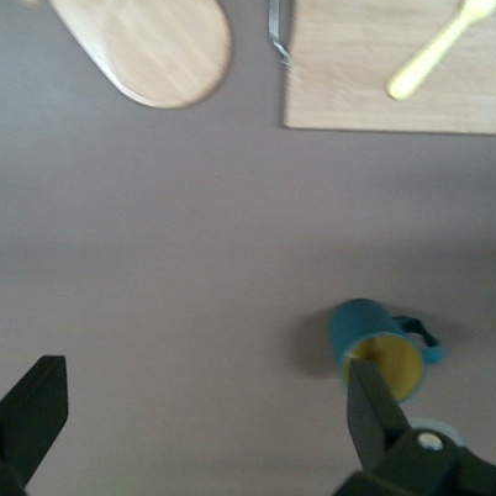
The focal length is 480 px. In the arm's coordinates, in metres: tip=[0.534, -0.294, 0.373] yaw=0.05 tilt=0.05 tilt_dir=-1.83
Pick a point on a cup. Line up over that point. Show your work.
Cup: pixel (362, 328)
Spot straight below the gripper: (234, 214)
Offset right in the picture ~ 0.127 m
Offset up in the picture ~ -0.106 m
Picture right, in the arm's axes = (cos(yaw), sin(yaw)) = (cos(0.05), sin(0.05)) = (0.999, 0.050)
Picture up, in the arm's axes = (-sin(yaw), cos(yaw)) = (-0.050, 0.999)
Move = offset right * picture right + offset up * picture up = 0.127 * (0.999, 0.050) + (-0.106) * (-0.050, 0.999) = (0.132, -0.100) m
Target = tip + move = (0.534, -0.294) + (0.132, -0.100) = (0.666, -0.394) m
Length of the move = sqrt(0.132**2 + (-0.100)**2) = 0.166 m
Lined up before the move (within 0.02 m)? 0.166 >= 0.02, so no
